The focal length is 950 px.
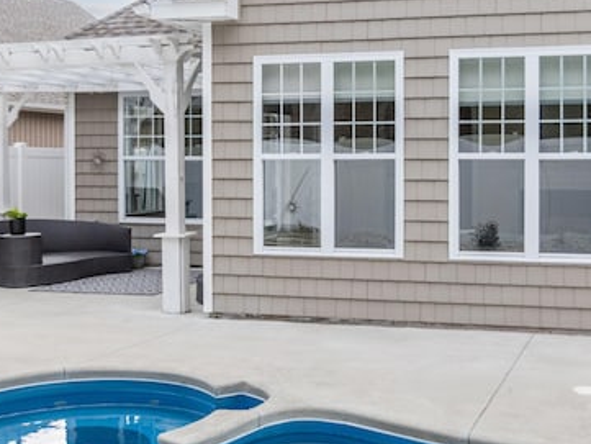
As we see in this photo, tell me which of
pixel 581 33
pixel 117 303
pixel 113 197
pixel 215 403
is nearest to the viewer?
pixel 215 403

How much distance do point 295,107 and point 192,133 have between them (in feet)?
15.2

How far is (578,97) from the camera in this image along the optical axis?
779 centimetres

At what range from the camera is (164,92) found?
30.4ft

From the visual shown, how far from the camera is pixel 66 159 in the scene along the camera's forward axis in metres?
13.7

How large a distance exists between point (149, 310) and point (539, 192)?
3.95 metres

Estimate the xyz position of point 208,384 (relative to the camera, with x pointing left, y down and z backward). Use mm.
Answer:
(571, 1067, -6260)

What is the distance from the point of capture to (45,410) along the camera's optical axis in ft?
20.8

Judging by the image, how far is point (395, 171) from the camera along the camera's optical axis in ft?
27.2

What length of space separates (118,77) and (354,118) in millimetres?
4374

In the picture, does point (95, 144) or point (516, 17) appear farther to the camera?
point (95, 144)

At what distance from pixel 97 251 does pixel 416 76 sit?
6.27m

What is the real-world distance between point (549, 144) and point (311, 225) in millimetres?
2205

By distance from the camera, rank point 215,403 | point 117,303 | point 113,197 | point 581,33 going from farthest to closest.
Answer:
point 113,197, point 117,303, point 581,33, point 215,403

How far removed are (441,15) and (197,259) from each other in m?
6.10

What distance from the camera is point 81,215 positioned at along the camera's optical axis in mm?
13656

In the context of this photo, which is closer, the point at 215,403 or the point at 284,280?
the point at 215,403

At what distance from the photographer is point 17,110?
44.8 feet

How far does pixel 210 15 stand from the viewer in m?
8.32

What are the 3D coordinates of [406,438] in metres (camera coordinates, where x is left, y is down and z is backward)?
(-0.61, 1.19, -5.21)

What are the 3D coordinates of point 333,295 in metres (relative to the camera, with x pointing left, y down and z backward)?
(-0.34, 0.67, -8.56)

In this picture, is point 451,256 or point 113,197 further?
point 113,197

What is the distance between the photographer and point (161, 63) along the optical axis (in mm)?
9484
